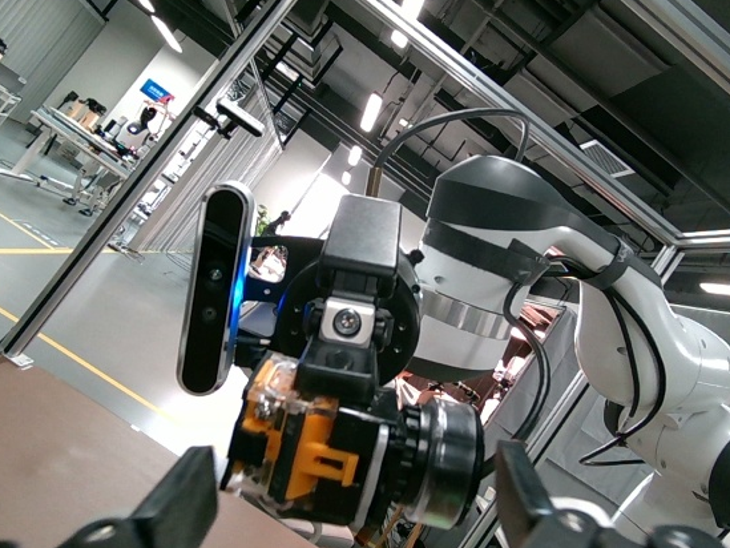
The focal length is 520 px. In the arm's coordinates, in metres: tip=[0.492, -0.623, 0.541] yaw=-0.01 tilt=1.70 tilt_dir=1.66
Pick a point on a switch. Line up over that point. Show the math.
Switch: at (310, 454)
Where the gripper would land: (358, 457)
Error right in the image ≈ -0.014 m
Error up in the image ≈ -0.022 m
Image right, in the arm's axes = (cos(yaw), sin(yaw)) = (cos(-0.01), sin(-0.01)) = (1.000, -0.010)
Image up, in the arm's axes = (-sin(yaw), cos(yaw)) = (0.010, 1.000)
Move = error right × image right + error up × image up = -0.014 × (1.000, -0.010) + (-0.022) × (0.010, 1.000) = (-0.014, -0.022) m
New position = tip + move = (0.492, -0.623) + (-0.014, -0.022) = (0.478, -0.645) m
Length of the move = √((-0.014)² + (-0.022)²) = 0.026 m
Lined up before moving (within 0.02 m)? 0.026 ≥ 0.02, so no
